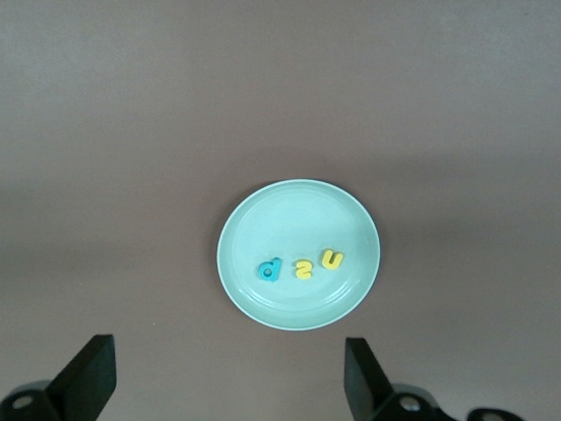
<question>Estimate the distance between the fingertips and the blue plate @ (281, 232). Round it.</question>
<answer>13 in</answer>
